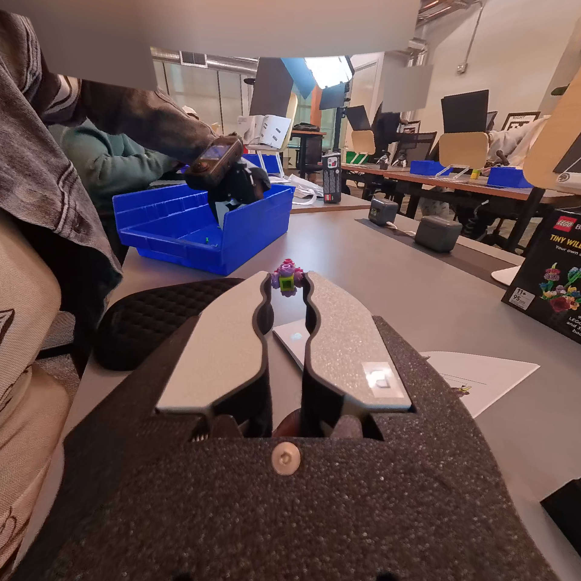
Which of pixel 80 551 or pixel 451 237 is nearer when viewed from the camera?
pixel 80 551

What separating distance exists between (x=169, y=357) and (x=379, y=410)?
0.208 feet

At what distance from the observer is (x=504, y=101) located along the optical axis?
3614mm

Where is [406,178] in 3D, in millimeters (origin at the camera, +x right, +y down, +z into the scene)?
(929, -895, 1952)

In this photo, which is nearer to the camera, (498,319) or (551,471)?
(551,471)

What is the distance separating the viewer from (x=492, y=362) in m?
0.18

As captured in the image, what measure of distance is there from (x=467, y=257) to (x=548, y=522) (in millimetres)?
467

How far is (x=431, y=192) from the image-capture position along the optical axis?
1.90m

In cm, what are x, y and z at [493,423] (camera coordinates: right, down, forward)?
(16.4, 10.7, 19.6)

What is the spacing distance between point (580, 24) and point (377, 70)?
2.86m

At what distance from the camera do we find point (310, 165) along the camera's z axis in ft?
14.63

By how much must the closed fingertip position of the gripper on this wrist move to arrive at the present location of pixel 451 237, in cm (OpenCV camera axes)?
(33.1, -9.9, 35.5)

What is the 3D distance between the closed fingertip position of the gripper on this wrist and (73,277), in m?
0.29

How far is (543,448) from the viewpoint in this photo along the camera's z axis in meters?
0.18

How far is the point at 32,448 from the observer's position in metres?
0.16

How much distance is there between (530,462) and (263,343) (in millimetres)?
226

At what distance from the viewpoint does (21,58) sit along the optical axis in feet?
0.81

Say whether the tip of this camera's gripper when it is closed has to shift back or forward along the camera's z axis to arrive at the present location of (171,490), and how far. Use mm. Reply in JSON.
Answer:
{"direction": "back", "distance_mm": 99}

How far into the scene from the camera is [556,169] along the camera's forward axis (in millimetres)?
365

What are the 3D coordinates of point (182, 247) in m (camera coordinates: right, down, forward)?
(-0.163, -0.065, 0.368)

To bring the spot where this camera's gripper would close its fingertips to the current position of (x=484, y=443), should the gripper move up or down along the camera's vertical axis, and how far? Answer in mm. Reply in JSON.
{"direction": "down", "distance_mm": 44}

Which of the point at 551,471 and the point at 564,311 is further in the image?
the point at 564,311

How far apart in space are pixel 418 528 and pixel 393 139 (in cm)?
358.7

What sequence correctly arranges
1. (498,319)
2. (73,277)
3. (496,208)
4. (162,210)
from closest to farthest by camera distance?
1. (73,277)
2. (498,319)
3. (162,210)
4. (496,208)

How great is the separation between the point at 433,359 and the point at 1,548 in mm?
303

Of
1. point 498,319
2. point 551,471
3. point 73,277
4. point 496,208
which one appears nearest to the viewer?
point 551,471

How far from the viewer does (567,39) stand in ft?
9.86
